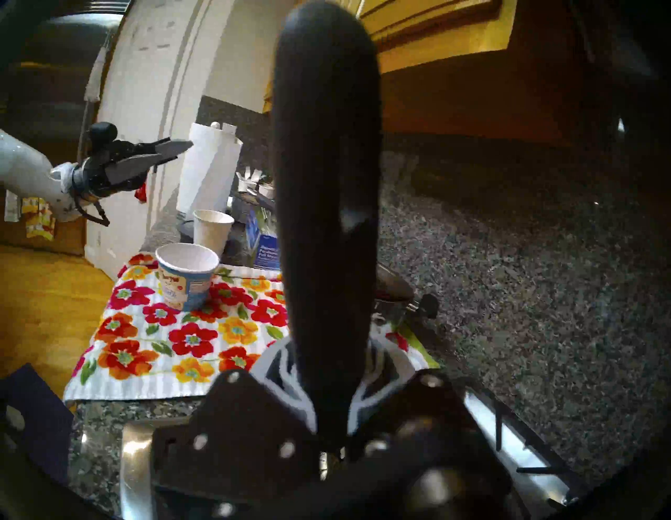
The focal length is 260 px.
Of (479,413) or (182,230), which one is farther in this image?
(182,230)

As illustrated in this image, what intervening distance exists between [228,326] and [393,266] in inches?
18.81

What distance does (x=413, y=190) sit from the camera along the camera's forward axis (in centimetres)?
68.8

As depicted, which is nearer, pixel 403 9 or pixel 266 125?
pixel 403 9

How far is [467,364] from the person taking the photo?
0.487 metres

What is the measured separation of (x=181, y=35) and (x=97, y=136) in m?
1.319

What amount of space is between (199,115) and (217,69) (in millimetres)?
258

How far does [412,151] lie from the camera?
27.87 inches

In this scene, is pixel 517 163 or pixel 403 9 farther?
pixel 517 163

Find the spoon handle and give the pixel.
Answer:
(322, 181)

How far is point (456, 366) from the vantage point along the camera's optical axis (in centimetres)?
49.0

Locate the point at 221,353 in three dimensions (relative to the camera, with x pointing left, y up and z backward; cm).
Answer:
(14.9, -13.0, -33.5)

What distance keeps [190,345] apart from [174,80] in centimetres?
146.8

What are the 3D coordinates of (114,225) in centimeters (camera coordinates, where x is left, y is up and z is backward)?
(143.4, 21.6, -150.1)

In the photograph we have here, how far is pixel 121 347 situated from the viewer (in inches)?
10.94

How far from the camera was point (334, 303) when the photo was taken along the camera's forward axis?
64 mm

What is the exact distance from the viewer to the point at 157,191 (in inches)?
52.43

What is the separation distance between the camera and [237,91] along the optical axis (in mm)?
1196
